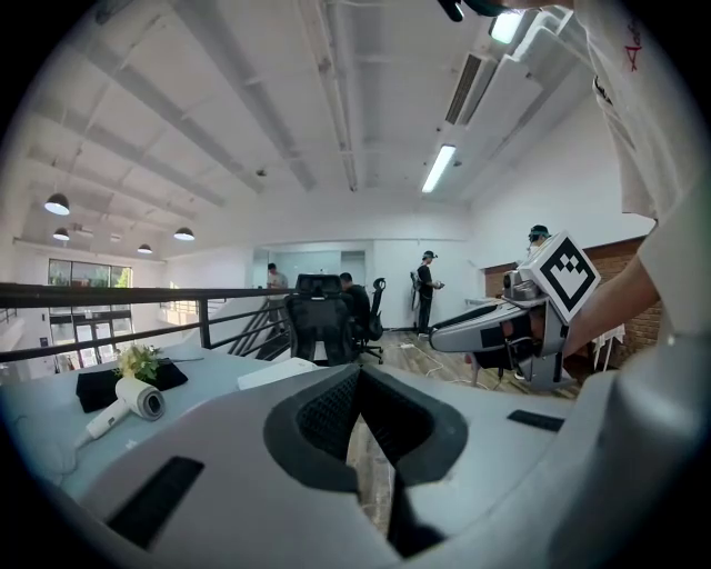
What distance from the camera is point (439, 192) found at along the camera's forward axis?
3.606 m

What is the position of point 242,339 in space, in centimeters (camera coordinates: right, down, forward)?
(-229.4, 114.5, 286.3)

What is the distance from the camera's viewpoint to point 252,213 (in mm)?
4028

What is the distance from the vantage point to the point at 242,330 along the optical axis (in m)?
2.855

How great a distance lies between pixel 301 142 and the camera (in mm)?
2478

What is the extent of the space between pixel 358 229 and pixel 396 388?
4002 millimetres

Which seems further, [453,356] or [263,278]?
[263,278]

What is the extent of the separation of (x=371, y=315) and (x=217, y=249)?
192.74 inches

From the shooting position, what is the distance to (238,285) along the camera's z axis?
13.223ft

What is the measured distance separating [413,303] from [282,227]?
3.759 meters

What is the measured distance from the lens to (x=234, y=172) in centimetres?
289.1

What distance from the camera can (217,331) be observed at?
2.199m

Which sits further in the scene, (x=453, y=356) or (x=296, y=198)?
(x=296, y=198)

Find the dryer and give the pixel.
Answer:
(128,402)

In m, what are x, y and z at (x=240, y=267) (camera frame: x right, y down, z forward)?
(-3.215, -0.409, 4.038)

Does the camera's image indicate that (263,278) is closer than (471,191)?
No

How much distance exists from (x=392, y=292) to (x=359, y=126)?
10.856 feet

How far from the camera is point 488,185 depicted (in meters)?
2.830
